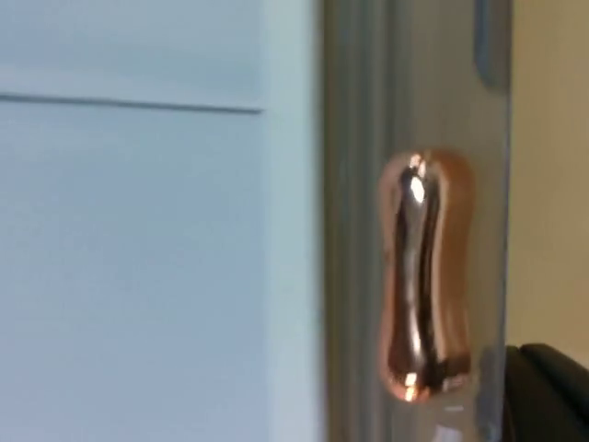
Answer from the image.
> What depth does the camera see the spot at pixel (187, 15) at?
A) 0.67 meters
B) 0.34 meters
B
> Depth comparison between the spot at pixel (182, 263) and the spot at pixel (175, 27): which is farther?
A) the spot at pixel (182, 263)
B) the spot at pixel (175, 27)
A
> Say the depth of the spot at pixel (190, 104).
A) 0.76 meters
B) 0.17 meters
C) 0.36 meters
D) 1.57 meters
C
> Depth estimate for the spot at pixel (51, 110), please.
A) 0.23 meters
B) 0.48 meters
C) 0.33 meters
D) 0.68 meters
C
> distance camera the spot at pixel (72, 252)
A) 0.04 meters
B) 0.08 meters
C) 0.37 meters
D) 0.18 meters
C
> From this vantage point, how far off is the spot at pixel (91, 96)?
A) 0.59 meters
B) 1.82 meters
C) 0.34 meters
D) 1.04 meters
C
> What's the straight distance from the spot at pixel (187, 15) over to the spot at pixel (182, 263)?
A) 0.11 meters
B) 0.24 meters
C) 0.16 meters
C
